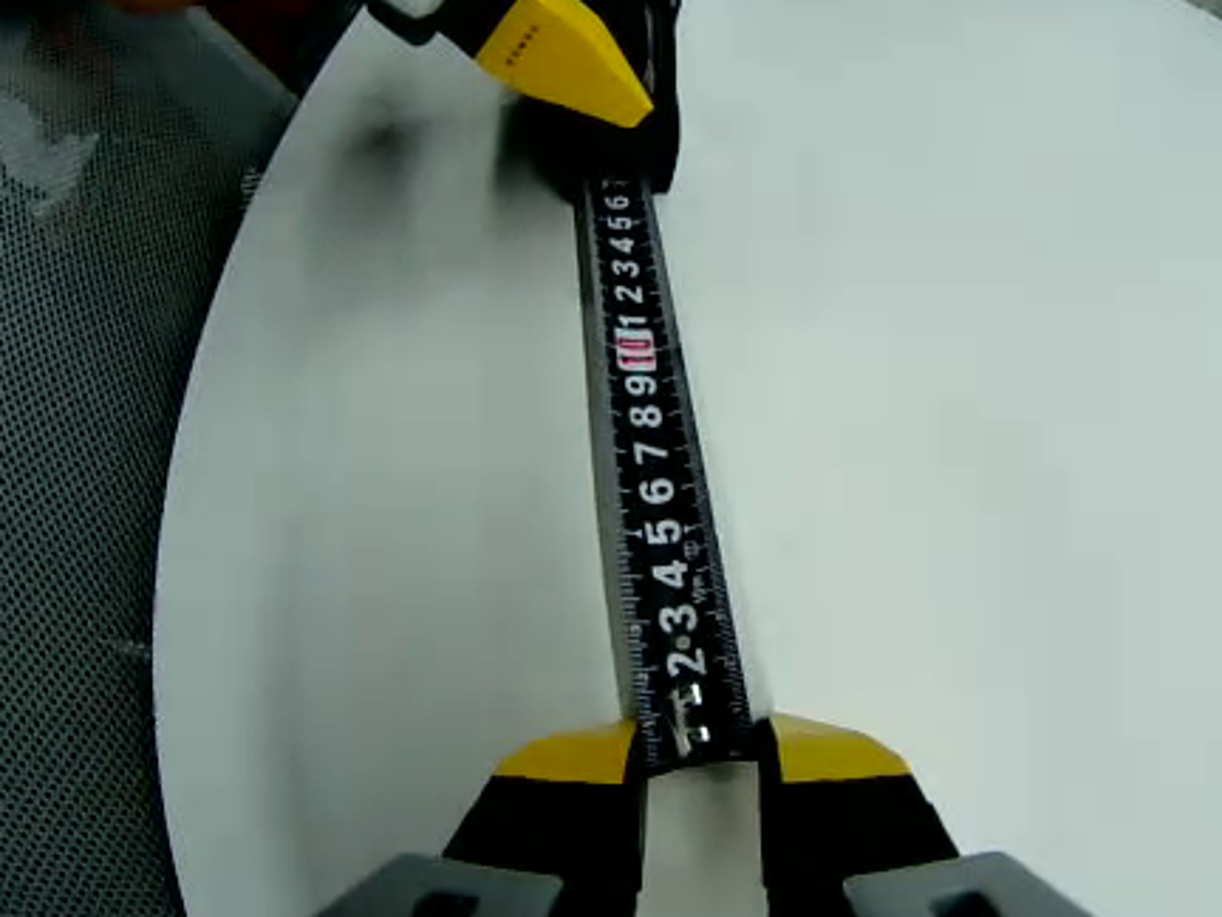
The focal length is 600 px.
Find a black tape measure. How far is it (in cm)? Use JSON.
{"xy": [671, 604], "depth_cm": 12.7}
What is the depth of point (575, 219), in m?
0.190
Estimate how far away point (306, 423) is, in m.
0.162
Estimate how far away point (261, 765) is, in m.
0.118
